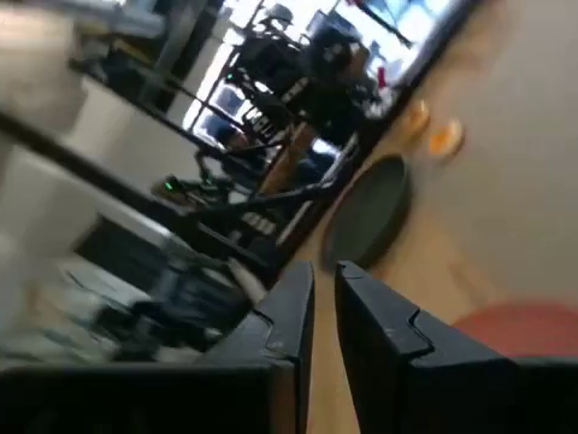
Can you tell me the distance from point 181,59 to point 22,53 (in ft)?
3.584

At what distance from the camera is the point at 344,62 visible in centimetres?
57.5

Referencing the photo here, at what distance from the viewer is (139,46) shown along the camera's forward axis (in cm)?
303.2

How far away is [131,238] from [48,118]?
1.087 metres

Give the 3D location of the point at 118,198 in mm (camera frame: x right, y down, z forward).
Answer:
(-324, -36, 750)

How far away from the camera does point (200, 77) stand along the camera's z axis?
3.110 metres

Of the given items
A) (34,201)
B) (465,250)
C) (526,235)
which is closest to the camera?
(526,235)

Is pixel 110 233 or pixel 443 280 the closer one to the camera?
pixel 443 280

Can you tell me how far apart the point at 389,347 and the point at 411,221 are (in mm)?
420

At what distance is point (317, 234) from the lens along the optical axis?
755mm

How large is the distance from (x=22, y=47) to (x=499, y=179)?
3.397 meters

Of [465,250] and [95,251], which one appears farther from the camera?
[95,251]

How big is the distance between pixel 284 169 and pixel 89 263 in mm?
2026

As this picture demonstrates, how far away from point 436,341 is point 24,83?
3519mm

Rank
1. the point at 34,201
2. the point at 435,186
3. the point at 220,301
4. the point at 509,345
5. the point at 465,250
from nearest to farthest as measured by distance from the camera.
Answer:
the point at 509,345, the point at 465,250, the point at 435,186, the point at 220,301, the point at 34,201

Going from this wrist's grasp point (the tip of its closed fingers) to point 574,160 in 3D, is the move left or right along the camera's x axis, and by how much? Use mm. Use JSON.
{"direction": "right", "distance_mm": 206}

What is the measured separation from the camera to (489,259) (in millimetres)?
321

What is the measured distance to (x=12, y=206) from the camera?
10.295 feet

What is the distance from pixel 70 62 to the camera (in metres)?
2.987

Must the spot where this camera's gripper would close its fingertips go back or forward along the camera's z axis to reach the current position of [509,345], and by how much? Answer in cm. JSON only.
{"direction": "forward", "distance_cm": 15.3}

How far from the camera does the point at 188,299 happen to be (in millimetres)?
965

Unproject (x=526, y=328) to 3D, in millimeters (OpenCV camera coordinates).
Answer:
(159, 74, 257)

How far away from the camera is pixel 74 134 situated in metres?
3.156

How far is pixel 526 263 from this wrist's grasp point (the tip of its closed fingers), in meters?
0.240

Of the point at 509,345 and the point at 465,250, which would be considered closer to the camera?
the point at 509,345

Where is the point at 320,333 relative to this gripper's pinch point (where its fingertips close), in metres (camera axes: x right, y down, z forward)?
(0.031, 0.136, 0.414)

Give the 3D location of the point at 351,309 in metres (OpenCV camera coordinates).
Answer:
(0.014, 0.021, 0.088)
